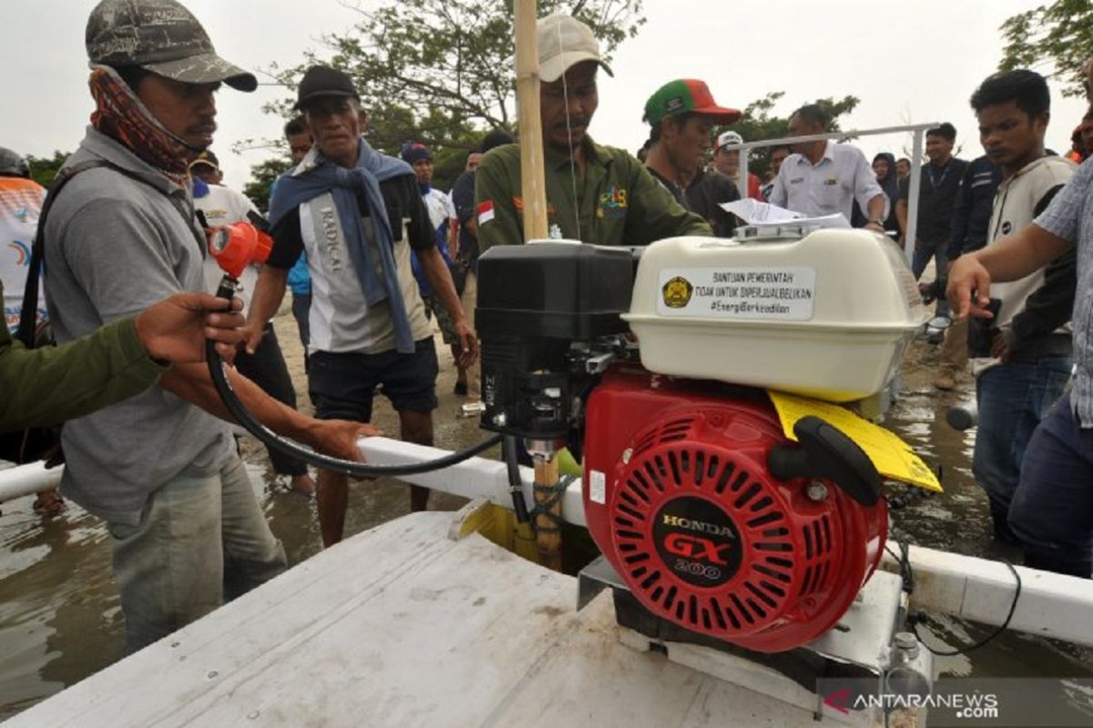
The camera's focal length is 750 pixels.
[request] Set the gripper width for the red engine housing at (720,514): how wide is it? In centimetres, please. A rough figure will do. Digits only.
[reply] 20
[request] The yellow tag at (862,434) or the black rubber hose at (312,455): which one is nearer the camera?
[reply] yellow tag
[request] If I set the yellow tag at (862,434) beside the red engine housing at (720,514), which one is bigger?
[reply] red engine housing
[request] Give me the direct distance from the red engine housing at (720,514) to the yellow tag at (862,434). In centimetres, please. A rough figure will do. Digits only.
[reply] 15
